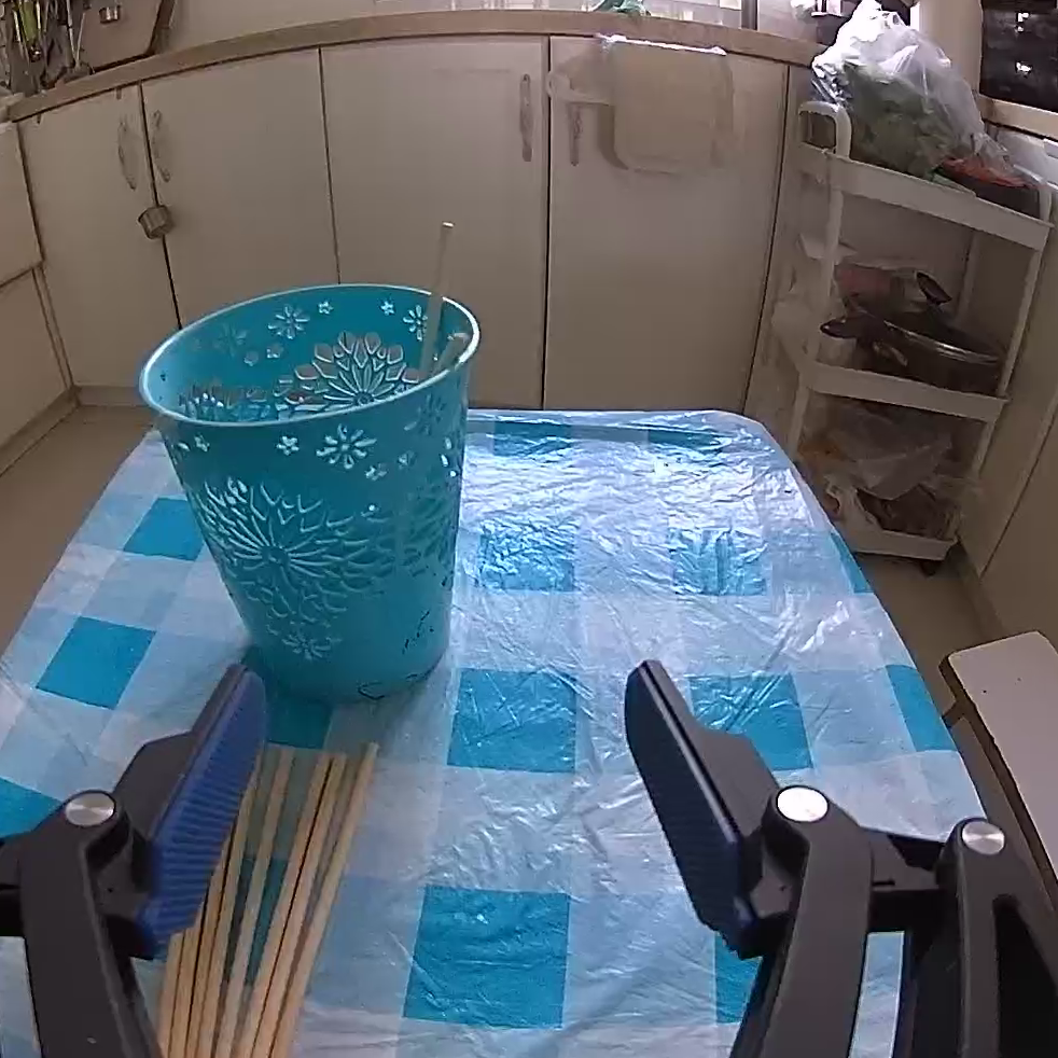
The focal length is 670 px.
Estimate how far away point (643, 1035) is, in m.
0.16
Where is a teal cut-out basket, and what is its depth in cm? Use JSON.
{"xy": [317, 458], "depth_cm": 20.3}
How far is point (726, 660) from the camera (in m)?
0.30
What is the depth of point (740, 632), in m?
0.31
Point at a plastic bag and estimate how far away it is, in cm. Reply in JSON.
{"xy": [898, 84], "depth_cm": 52.1}
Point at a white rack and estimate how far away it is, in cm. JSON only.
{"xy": [825, 380], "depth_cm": 77.0}
